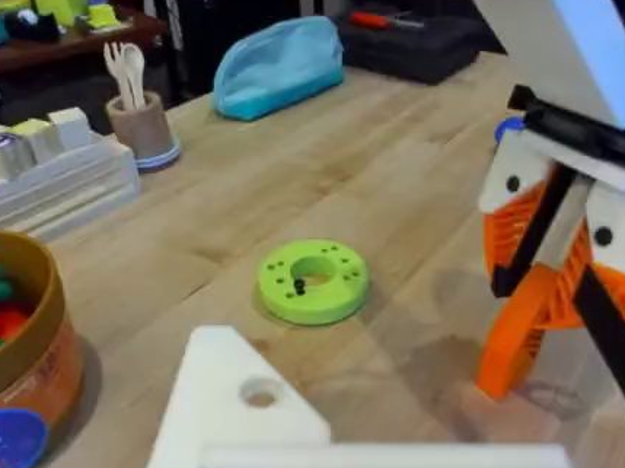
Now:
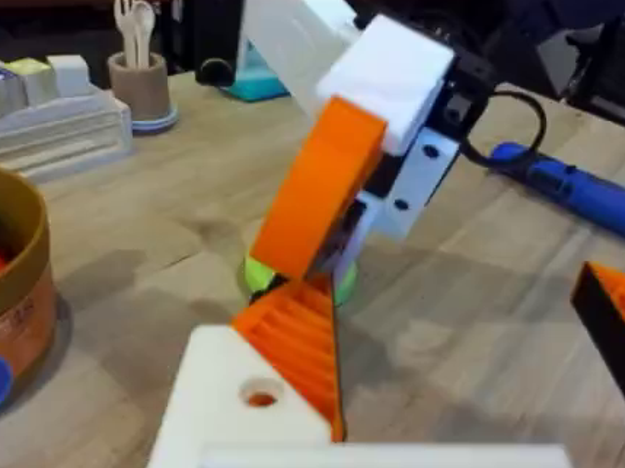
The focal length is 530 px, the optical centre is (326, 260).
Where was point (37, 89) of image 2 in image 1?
[42, 147]
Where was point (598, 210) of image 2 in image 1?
hidden
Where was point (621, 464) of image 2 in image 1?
out of view
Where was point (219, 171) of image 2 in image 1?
[226, 195]
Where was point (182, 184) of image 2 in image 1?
[192, 214]
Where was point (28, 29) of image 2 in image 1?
[42, 83]
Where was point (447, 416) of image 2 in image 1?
[476, 408]
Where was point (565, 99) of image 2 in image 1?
hidden
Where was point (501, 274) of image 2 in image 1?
hidden
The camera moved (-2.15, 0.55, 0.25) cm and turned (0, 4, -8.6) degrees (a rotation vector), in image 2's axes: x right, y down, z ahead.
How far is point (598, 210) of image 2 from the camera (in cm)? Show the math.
In image 1: hidden, so can't triangulate
Depth by eye ~ 56.0 cm
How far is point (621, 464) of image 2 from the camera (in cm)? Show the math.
In image 1: out of view, so can't triangulate
Depth by eye ~ 33.8 cm
